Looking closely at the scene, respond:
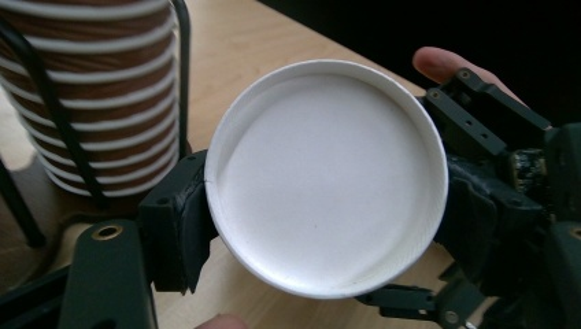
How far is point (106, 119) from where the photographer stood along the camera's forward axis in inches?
5.96

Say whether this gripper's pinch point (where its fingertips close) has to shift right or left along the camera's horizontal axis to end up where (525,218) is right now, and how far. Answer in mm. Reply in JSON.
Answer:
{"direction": "right", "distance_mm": 45}

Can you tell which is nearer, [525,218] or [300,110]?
[525,218]

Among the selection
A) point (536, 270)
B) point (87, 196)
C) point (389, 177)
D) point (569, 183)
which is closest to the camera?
point (536, 270)

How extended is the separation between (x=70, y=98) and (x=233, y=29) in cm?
39.1

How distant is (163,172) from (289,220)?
15.0 cm

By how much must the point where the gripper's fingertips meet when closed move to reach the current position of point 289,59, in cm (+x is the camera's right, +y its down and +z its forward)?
(-1.1, -16.1, 33.7)

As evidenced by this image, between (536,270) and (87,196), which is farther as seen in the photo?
(87,196)

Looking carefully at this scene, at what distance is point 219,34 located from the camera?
45.1 cm

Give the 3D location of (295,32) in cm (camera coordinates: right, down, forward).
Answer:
(0.9, -24.0, 53.6)

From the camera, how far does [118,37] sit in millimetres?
129

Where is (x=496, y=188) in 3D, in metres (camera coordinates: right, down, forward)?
(0.053, 0.006, 0.076)

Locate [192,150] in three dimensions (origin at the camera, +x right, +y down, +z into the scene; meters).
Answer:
(-0.082, -0.012, 0.250)

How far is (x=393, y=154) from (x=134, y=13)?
0.402 ft

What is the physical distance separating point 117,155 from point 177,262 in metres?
0.123

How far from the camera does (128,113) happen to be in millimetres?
156

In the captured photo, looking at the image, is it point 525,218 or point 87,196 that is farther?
point 87,196

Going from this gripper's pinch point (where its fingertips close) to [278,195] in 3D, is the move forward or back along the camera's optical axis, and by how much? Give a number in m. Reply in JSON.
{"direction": "back", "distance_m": 0.021}

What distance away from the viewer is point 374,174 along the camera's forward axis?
9.0 cm

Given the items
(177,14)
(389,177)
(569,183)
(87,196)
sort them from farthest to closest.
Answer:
1. (87,196)
2. (177,14)
3. (569,183)
4. (389,177)

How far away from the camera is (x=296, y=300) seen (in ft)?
0.620

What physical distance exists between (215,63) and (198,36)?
7.9 cm

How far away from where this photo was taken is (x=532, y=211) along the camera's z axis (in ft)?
0.223

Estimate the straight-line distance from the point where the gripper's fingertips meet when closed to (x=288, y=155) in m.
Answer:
0.023

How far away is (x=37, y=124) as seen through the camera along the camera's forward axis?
151 millimetres

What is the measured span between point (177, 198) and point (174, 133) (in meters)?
0.143

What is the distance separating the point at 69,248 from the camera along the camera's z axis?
0.178 meters
